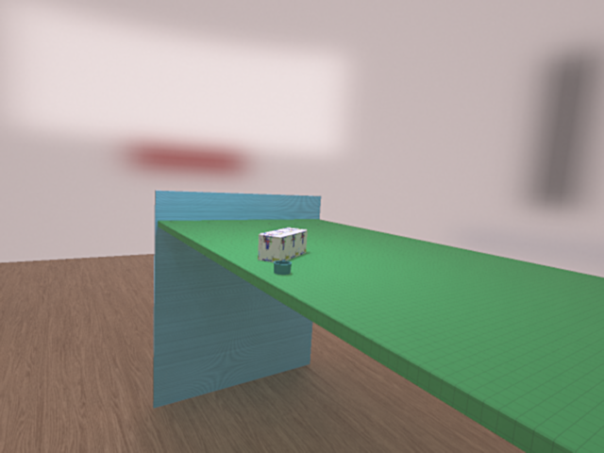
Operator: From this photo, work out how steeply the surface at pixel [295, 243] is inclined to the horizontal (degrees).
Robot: Approximately 90°.
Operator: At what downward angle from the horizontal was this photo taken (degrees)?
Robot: Approximately 7°.
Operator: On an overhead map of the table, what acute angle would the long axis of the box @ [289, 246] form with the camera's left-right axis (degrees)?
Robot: Approximately 66°.
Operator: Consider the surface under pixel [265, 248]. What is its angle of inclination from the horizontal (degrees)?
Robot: Approximately 90°.
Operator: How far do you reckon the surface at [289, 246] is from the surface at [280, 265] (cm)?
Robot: Approximately 17.0 cm.
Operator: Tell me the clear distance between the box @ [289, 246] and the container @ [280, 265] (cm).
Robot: Approximately 7.3 cm.
